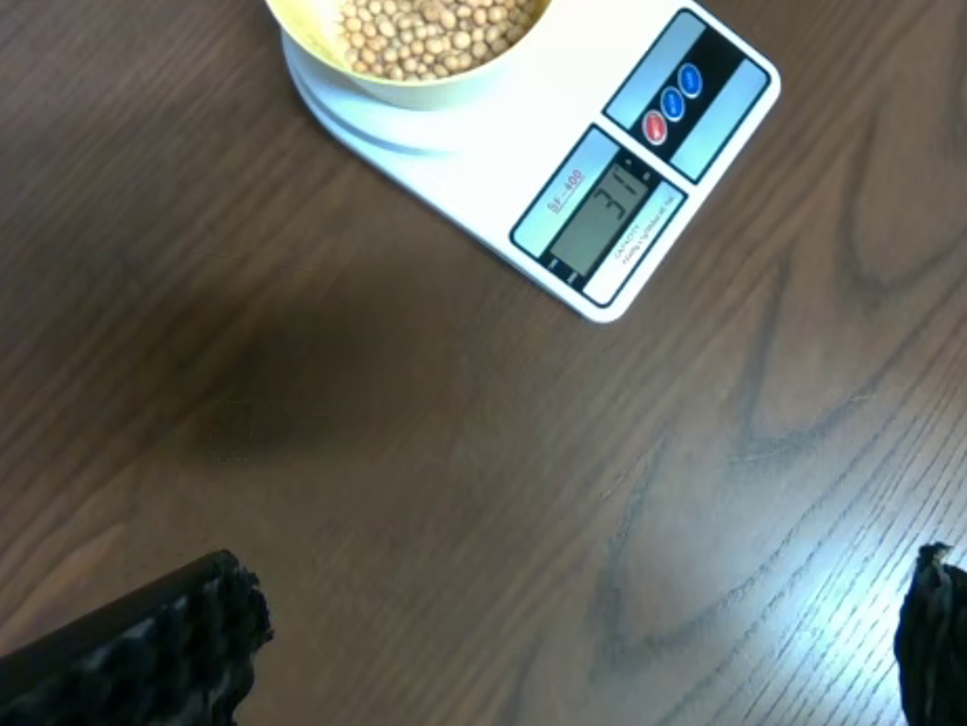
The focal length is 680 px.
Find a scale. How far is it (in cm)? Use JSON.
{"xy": [573, 164], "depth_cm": 31.0}
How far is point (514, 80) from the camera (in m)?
0.30
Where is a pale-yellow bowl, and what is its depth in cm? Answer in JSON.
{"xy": [317, 28], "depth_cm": 27.4}
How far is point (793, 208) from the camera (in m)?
0.33
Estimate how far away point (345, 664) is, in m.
0.30
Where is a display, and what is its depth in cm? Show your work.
Position in the image: (619, 191)
Edge pixels: (567, 262), (632, 175)
Apparent span = sqrt((632 - 567)^2 + (262 - 175)^2) = 109 px
True span: about 5.1 cm
Distance from the camera = focal length * true span / apparent span = 680 * 5.1 / 109 = 31.8 cm
